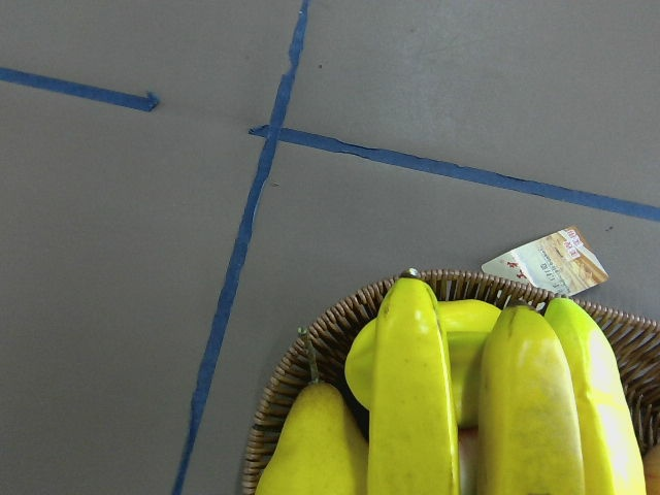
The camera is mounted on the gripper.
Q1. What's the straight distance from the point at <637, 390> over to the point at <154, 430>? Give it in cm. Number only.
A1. 30.4

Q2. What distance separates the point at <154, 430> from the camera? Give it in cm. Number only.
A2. 30.5

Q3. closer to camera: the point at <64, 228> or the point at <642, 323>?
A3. point at <642, 323>

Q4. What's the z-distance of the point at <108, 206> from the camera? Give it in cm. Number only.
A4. 33.2

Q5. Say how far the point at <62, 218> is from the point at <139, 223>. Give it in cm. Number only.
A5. 5.4

